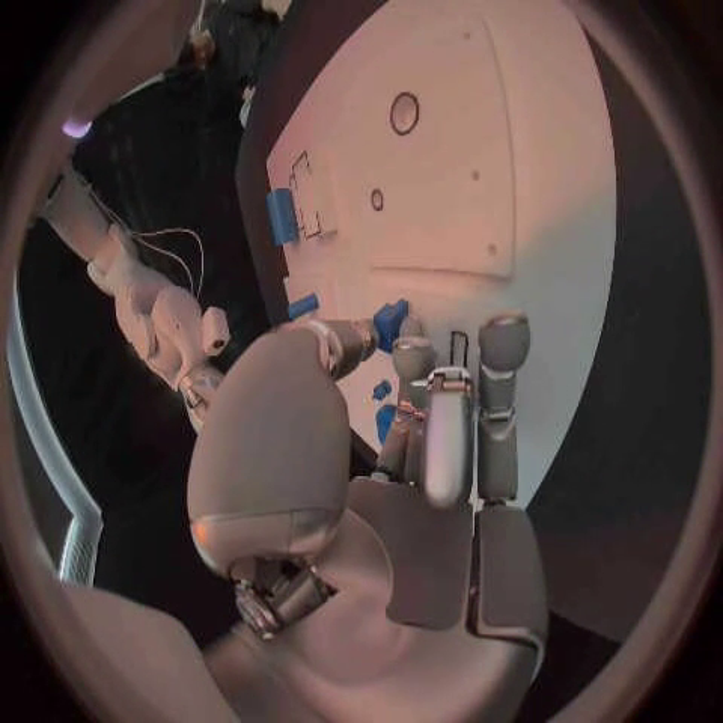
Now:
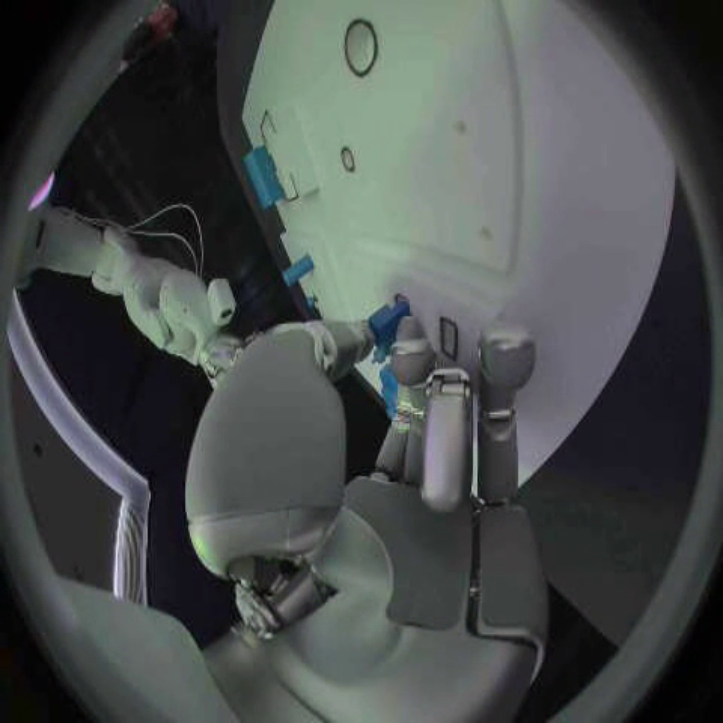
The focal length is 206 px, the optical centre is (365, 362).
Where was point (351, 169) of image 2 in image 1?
[379, 208]
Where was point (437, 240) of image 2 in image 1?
[450, 261]
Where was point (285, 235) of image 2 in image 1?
[288, 279]
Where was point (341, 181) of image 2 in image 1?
[366, 219]
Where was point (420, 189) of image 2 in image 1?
[439, 221]
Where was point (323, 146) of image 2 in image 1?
[351, 189]
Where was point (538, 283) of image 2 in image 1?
[530, 283]
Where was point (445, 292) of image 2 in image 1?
[453, 309]
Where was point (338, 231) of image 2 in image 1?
[351, 267]
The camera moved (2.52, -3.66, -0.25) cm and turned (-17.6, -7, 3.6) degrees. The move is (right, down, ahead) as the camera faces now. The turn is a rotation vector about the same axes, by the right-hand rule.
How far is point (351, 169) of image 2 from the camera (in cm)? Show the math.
Match in image 1: (379, 208)
Lens distortion: too large to triangulate
Estimated depth: about 10.4 cm
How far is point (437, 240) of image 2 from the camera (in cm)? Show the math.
Match in image 1: (450, 261)
Lens distortion: too large to triangulate
Estimated depth: about 8.8 cm
